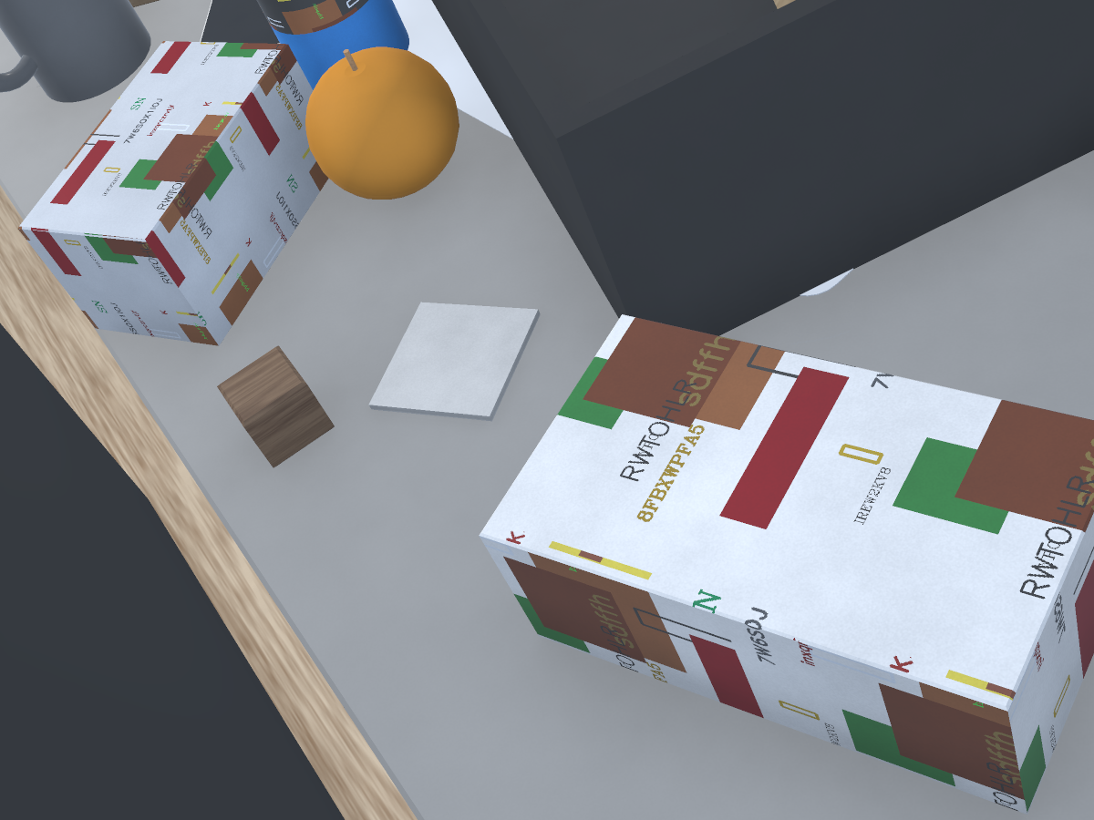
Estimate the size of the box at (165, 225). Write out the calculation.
Actual size ≈ 15.2 cm
Edge pixels: (90, 322), (295, 58)
Size in pixels = √((295 - 90)² + (322 - 58)²) = 334 px
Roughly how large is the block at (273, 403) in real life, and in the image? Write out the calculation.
Actual size ≈ 3.9 cm
Edge pixels: (248, 366), (303, 447)
Size in pixels = √((303 - 248)² + (447 - 366)²) = 98 px
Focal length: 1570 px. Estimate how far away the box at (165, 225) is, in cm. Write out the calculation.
Depth = focal length × actual size / size in pixels = 1570 × 15.2 / 334 = 71.4 cm
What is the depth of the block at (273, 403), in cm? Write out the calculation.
Depth = focal length × actual size / size in pixels = 1570 × 3.9 / 98 = 62.5 cm
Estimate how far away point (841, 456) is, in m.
0.473
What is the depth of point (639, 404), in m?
0.511
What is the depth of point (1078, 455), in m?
0.448
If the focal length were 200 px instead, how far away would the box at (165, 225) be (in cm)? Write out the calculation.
Depth = focal length × actual size / size in pixels = 200 × 15.2 / 334 = 9.1 cm
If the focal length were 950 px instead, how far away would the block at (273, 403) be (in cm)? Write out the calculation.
Depth = focal length × actual size / size in pixels = 950 × 3.9 / 98 = 37.8 cm
